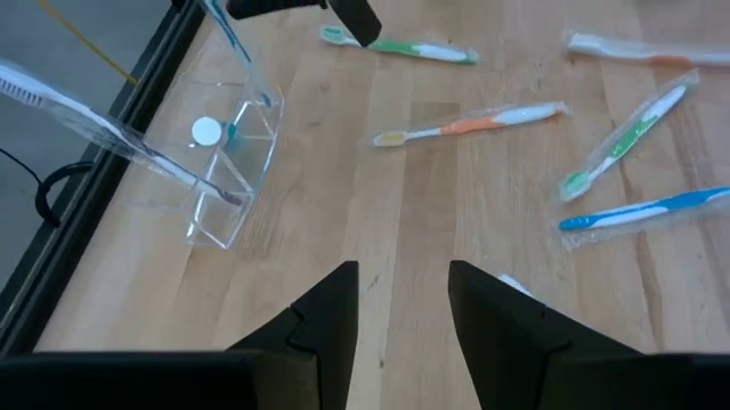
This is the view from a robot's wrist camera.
Which is closer to where the photo was taken from, point (517, 133) or point (124, 23)? Return JSON.
=> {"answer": "point (517, 133)"}
Estimate the distance between the camera and the orange brush at (473, 121). In cm, please. Return JSON.
=> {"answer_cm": 35}
I want to know how far point (430, 74) is from the camera. In cm, please. Return JSON.
=> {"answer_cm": 40}
Say the depth of point (676, 300). In cm, please. Return JSON.
=> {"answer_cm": 26}
Can you tell how far point (266, 345) is from the camera (cm)? Return JSON.
=> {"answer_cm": 6}
Let me know the depth of point (576, 38). In cm, please. Return JSON.
=> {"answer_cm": 38}
Distance, the orange brush at (473, 121) to point (266, 345) (cm)? Return JSON.
=> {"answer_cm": 34}
